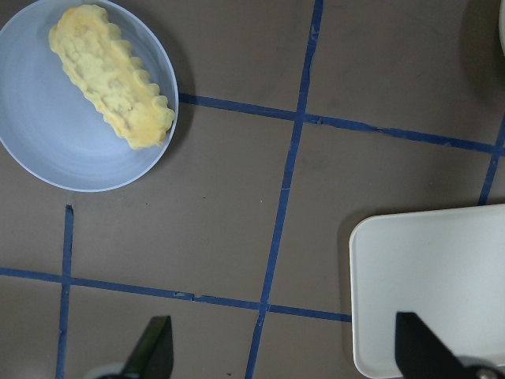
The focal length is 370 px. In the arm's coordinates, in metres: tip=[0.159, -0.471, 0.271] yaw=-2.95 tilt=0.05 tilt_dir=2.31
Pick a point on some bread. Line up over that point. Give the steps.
Bread: pixel (99, 62)
Where the gripper would land: (258, 202)
Offset right in the picture ≈ -0.150 m
Offset up in the picture ≈ 0.151 m
Picture right, in the arm's axes = (cos(yaw), sin(yaw)) = (cos(-2.95), sin(-2.95)) = (-0.982, -0.190)
Picture up, in the arm's axes = (-sin(yaw), cos(yaw)) = (0.190, -0.982)
Move = offset right · picture right + offset up · picture up = -0.150 · (-0.982, -0.190) + 0.151 · (0.190, -0.982) = (0.176, -0.120) m
Target = tip + move = (0.159, -0.471) + (0.176, -0.120) = (0.335, -0.591) m
Length of the move = √(0.176² + (-0.120)²) = 0.213 m
Already lined up (within 0.02 m)? 0.213 ≥ 0.02, so no
